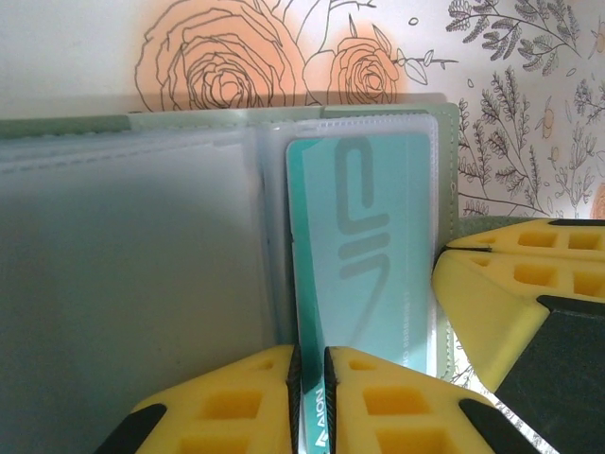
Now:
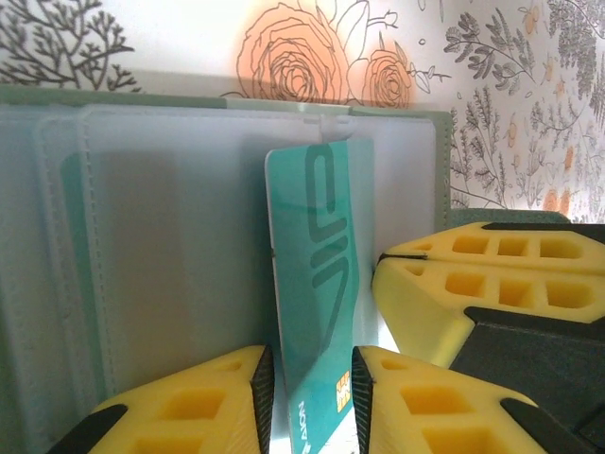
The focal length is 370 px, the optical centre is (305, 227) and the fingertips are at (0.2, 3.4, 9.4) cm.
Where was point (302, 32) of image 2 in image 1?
[232, 26]
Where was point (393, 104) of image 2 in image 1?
[374, 103]
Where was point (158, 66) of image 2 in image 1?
[9, 90]
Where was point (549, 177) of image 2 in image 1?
[602, 168]
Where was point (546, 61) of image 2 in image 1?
[597, 27]
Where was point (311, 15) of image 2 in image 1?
[243, 3]
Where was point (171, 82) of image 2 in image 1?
[34, 109]
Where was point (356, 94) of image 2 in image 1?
[318, 96]
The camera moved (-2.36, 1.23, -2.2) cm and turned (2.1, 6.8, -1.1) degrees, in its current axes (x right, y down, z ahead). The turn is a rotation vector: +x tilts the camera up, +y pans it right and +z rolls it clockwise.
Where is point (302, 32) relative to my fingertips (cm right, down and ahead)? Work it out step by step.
In image 1: (232, 26)
Lens distortion: small
Without the rotation = (232, 26) rotated by (-2.1, -6.8, 1.1) degrees = (191, 36)
Disparity in x = 191 - 302 = -111 px
Pixels from centre = 191 - 305 = -114 px
Depth = (focal length * move right - pixels from centre * move ahead) / disparity = (370 * (-2.36) - (-114) * (-2.2)) / (-111) = (-873.2 - 250.8) / (-111) = -1124 / (-111) = 10.1 cm
Right of the camera = (x - centre x) * depth / focal length = (302 - 305) * 10.1 / 370 = -0.1 cm
Down from the camera = (y - centre y) * depth / focal length = (32 - 227) * 10.1 / 370 = -5.3 cm
Offset = (right, down, depth) - fingertips = (-0.1, -5.3, 10.1) - (0.2, 3.4, 9.4) = (-0.3, -8.7, 0.7) cm
Between the fingers? no
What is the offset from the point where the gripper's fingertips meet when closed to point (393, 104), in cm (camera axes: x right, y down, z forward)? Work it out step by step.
In image 1: (374, 103)
Lens distortion: small
Without the rotation = (374, 103) rotated by (-2.1, -6.8, 1.1) degrees = (331, 121)
Disparity in x = 331 - 393 = -62 px
Pixels from centre = 331 - 305 = 26 px
Depth = (focal length * move right - pixels from centre * move ahead) / disparity = (370 * (-2.36) - 26 * (-2.2)) / (-62) = (-873.2 - (-57.2)) / (-62) = -816 / (-62) = 13.2 cm
Right of the camera = (x - centre x) * depth / focal length = (393 - 305) * 13.2 / 370 = 3.1 cm
Down from the camera = (y - centre y) * depth / focal length = (104 - 227) * 13.2 / 370 = -4.4 cm
Offset = (right, down, depth) - fingertips = (3.1, -4.4, 13.2) - (0.2, 3.4, 9.4) = (2.9, -7.8, 3.8) cm
Between the fingers? no
